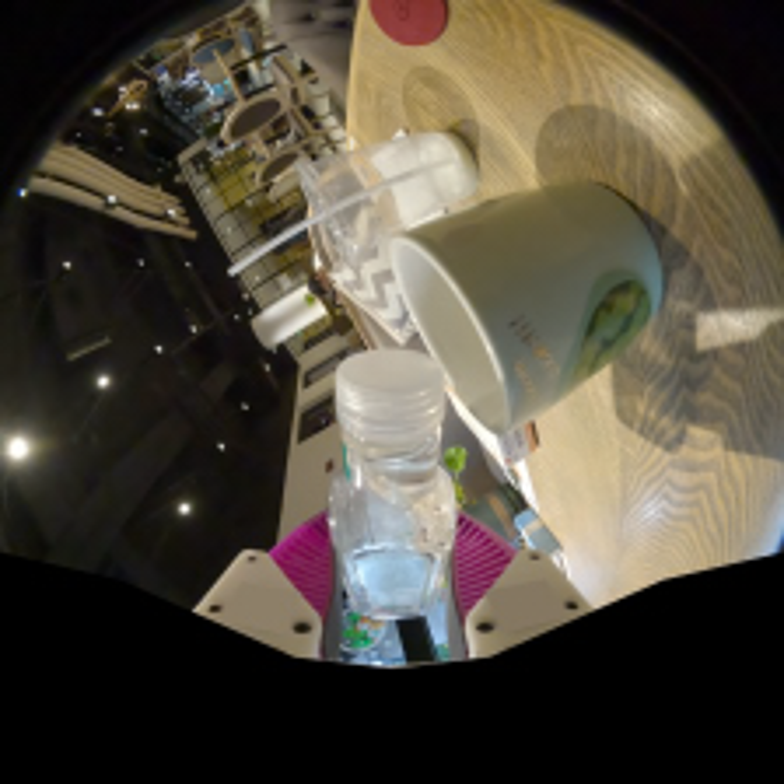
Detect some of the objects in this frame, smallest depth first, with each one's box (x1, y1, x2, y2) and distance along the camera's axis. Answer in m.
- white cup: [385, 182, 662, 434], 0.072 m
- clear plastic cup: [298, 133, 480, 270], 0.151 m
- green plant: [444, 444, 469, 508], 0.570 m

